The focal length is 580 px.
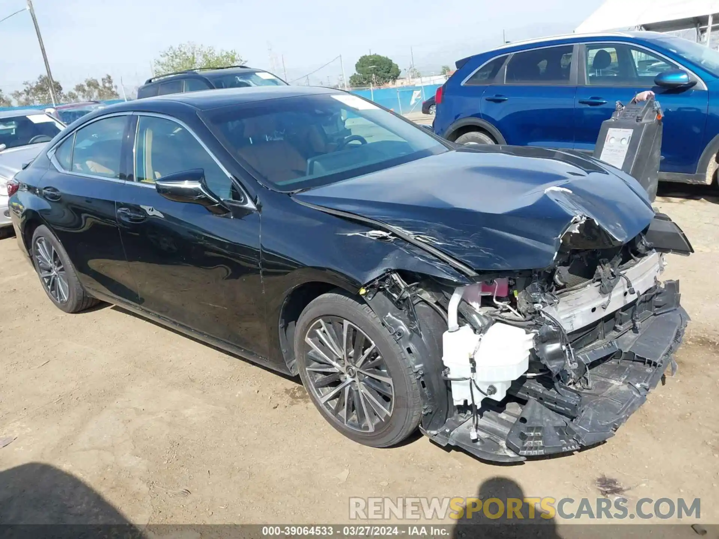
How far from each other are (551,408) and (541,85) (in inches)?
209

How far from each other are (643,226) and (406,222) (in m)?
1.25

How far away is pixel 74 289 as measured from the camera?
4914 mm

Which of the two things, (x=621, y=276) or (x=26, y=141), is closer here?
(x=621, y=276)

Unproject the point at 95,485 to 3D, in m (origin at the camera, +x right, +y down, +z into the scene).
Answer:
(-1.37, 1.12, 3.02)

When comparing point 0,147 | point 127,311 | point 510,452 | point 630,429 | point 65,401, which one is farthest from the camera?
point 0,147

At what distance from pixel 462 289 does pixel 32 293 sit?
5145 millimetres

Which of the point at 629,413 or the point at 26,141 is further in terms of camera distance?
the point at 26,141

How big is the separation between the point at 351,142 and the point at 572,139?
12.7ft

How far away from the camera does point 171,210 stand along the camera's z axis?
138 inches

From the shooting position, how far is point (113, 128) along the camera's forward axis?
4152 mm

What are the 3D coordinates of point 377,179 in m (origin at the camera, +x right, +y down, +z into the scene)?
(0.10, -0.51, 3.27)

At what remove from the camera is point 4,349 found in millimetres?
4762

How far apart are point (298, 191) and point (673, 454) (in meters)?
2.27

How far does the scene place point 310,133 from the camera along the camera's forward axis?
3658 mm

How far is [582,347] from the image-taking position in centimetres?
288

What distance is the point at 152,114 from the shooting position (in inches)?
150

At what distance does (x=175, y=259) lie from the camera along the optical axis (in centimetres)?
358

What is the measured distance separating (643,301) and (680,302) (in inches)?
41.0

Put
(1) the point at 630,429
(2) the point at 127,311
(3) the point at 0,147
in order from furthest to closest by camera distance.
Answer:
1. (3) the point at 0,147
2. (2) the point at 127,311
3. (1) the point at 630,429

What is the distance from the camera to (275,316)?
3166 mm

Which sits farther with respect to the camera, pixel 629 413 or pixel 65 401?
pixel 65 401

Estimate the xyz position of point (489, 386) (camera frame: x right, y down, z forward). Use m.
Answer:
(0.56, 0.50, 2.51)
